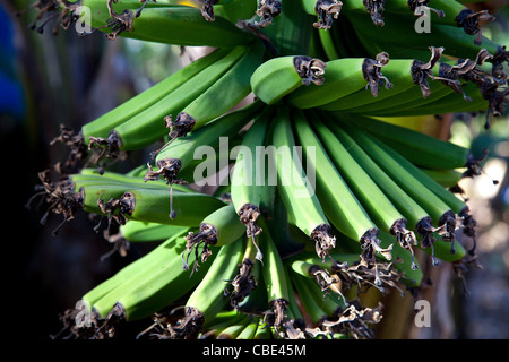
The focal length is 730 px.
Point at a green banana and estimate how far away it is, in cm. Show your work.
Position in the image: (165, 106)
Opposite edges: (106, 153), (246, 50)
Apparent size = √((246 - 106)² + (153 - 50)²) = 174 px
Real size ≈ 14.9 cm
Distance = focal length · real size / apparent size = 730 · 14.9 / 174 = 62.5 cm
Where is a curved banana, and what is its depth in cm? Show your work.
Position in the image: (285, 76)
Opposite edges: (251, 87), (325, 63)
Apparent size = √((325 - 251)² + (87 - 63)²) = 78 px
Real size ≈ 6.1 cm
Distance = focal length · real size / apparent size = 730 · 6.1 / 78 = 57.1 cm
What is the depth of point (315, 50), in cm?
68.6
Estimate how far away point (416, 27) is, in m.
0.62
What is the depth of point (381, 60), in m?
0.55
